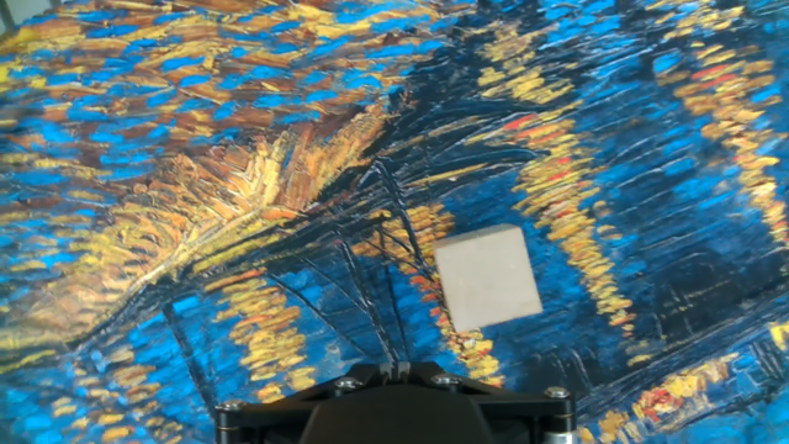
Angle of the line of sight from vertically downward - 2 deg
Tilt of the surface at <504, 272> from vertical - 88 deg
